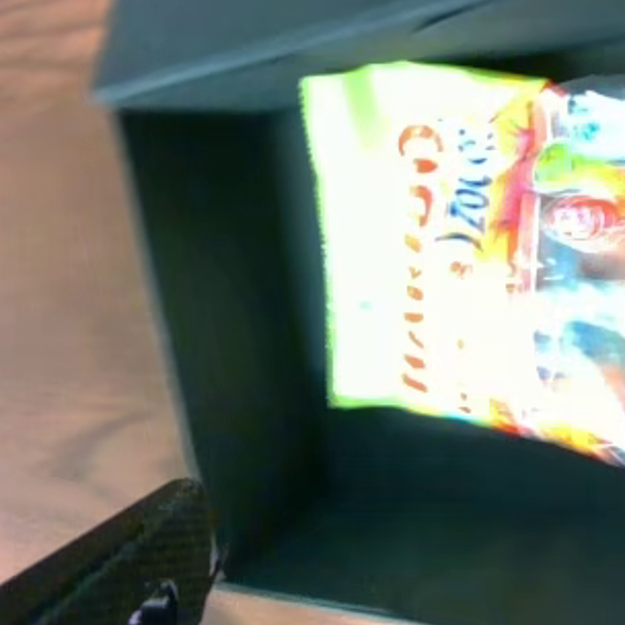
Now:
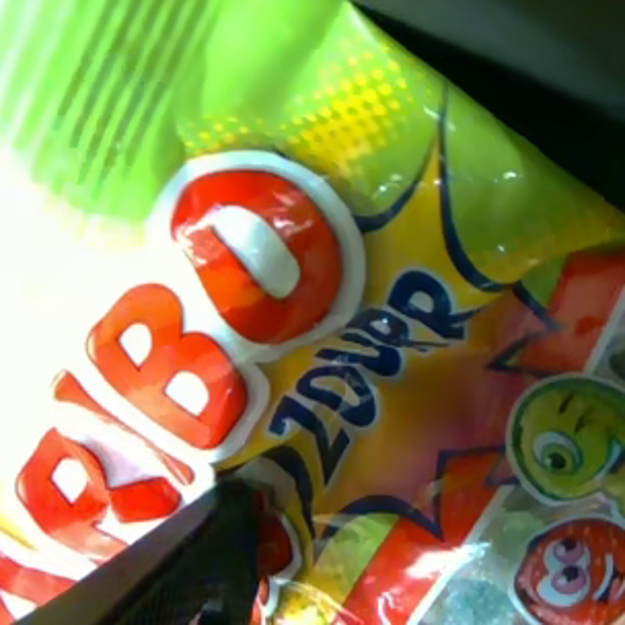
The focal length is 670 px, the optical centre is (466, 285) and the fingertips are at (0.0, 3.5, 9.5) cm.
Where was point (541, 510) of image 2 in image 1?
[554, 200]
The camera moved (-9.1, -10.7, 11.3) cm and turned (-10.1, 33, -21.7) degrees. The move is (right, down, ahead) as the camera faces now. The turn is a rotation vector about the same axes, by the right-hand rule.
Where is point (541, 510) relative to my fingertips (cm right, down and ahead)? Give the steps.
In image 1: (554, 200)
Lens distortion: small
Without the rotation = (554, 200) rotated by (10.1, -33, 21.7) degrees = (207, 27)
Parallax in y = 27 - 510 = -483 px
Pixels from centre = 27 - 285 = -258 px
Depth = (focal length * move down - pixels from centre * move ahead) / parallax = (670 * (-10.7) - (-258) * 11.3) / (-483) = (-7169 - (-2915.4)) / (-483) = -4253.6 / (-483) = 8.8 cm
Right of the camera = (x - centre x) * depth / focal length = (541 - 466) * 8.8 / 670 = 1.0 cm
Down from the camera = (y - centre y) * depth / focal length = (510 - 285) * 8.8 / 670 = 3.0 cm
Offset = (right, down, depth) - fingertips = (1.0, 3.0, 8.8) - (0.0, 3.5, 9.5) = (1.0, -0.5, -0.7) cm
Between the fingers? yes
